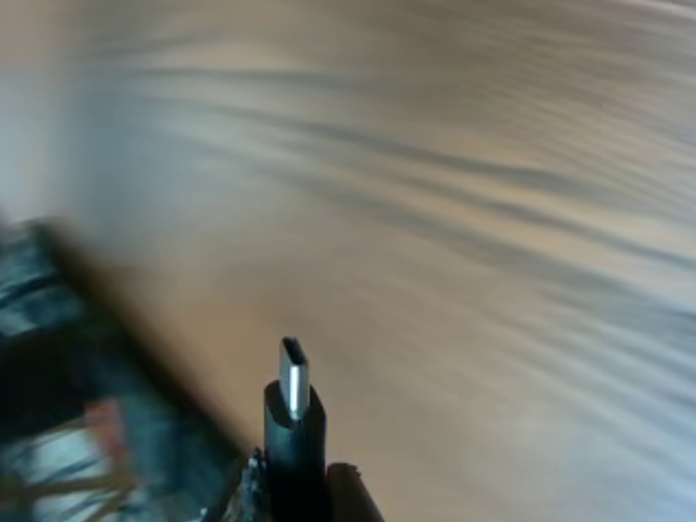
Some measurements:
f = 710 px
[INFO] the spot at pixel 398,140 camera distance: 24.0 cm
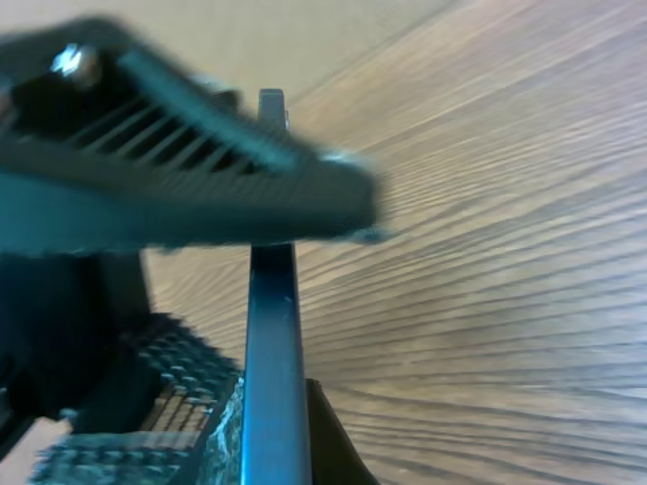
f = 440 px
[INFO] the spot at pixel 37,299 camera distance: 11.3 cm
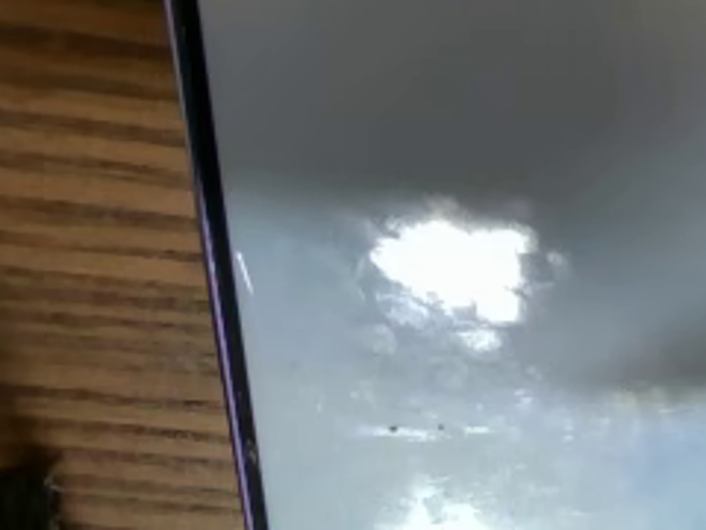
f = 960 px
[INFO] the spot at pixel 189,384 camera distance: 9.4 cm
